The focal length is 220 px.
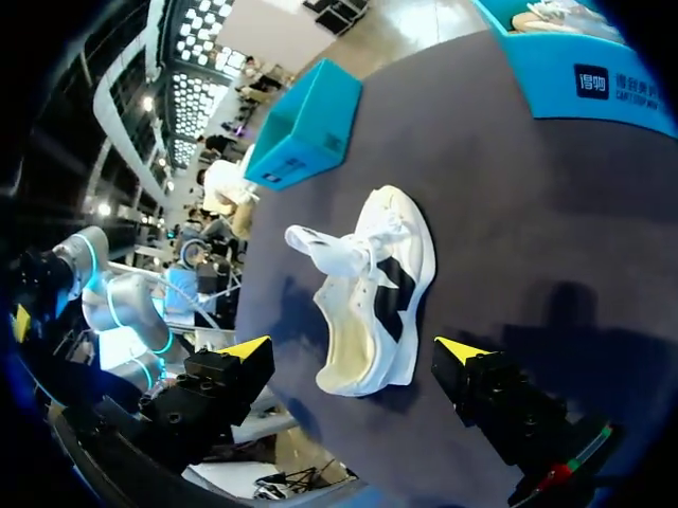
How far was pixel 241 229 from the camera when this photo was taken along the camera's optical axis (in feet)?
6.950

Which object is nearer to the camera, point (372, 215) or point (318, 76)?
point (372, 215)

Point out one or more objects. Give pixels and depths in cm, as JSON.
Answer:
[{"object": "shoe", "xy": [381, 287], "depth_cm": 24.7}]

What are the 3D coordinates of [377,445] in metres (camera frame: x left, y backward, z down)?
(-0.040, -0.278, 0.311)

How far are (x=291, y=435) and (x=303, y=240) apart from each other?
95.78 inches

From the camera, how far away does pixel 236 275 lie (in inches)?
103.76

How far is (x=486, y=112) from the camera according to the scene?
24.4 cm

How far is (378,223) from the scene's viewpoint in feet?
0.844

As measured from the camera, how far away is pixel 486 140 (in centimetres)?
24.5

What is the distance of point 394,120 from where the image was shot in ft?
1.264

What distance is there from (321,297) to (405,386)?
177 mm

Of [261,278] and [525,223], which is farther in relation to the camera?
[261,278]

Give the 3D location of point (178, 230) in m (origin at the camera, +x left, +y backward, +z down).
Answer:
(2.745, -2.678, -0.469)

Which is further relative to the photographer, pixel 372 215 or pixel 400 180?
pixel 400 180

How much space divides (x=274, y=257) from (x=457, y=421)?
0.618 metres

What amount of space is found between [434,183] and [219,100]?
7864mm

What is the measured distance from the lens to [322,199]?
1.684 ft

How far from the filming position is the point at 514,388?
0.053 m
